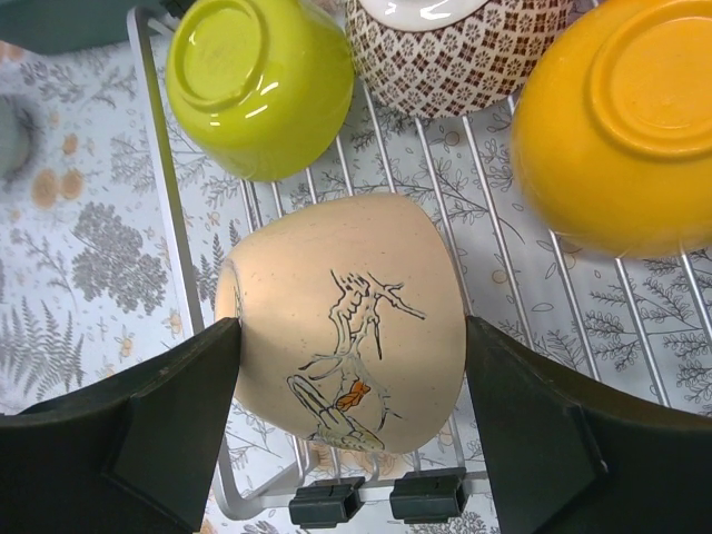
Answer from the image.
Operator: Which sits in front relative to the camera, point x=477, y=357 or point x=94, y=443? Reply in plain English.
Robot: Point x=94, y=443 is closer.
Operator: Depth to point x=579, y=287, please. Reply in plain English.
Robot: Somewhere near 9.4 in.
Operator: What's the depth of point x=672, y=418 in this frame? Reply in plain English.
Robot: I'd say 2.7 in.
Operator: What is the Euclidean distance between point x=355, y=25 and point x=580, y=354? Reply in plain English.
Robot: ~8.1 in
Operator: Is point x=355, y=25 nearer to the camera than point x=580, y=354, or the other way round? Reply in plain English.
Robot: I'd say point x=355, y=25.
